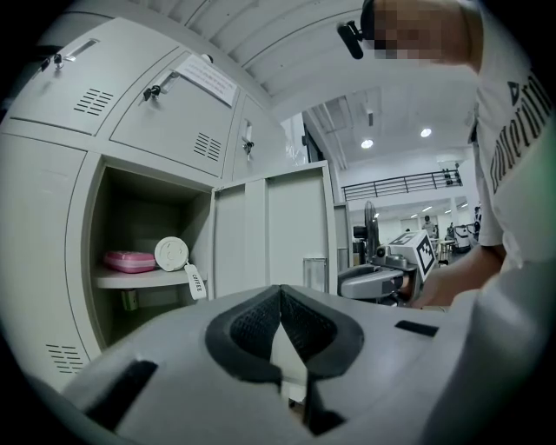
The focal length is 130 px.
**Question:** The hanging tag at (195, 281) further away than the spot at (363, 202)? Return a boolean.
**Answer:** False

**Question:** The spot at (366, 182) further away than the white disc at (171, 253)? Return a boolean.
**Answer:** True

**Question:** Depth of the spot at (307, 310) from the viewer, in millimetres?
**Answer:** 68

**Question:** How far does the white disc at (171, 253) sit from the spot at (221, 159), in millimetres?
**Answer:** 279

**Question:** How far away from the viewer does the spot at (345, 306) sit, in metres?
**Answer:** 0.062

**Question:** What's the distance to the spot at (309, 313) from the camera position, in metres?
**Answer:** 0.066

